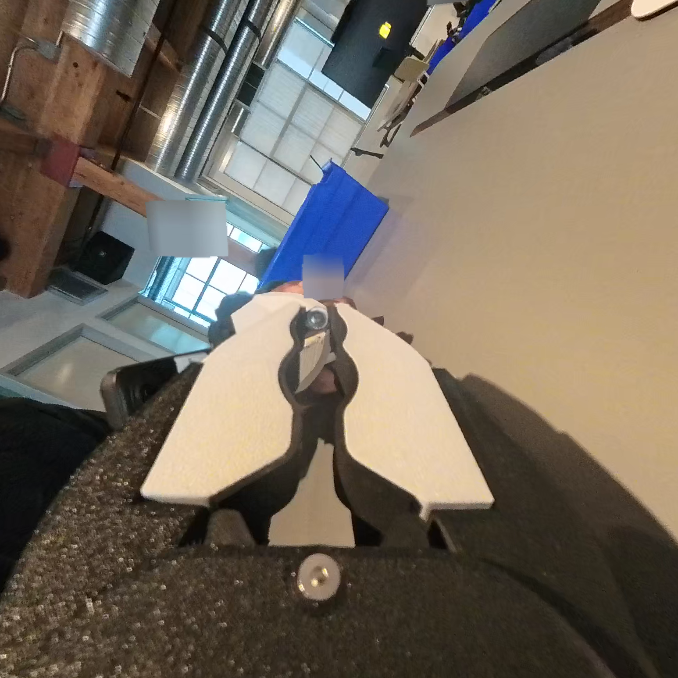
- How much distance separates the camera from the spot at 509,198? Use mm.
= 231
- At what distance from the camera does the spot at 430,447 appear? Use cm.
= 7.3
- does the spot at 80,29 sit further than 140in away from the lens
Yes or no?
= no
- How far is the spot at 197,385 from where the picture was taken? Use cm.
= 8.4
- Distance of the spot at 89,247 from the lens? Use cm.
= 380.8
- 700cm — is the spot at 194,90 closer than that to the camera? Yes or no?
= yes
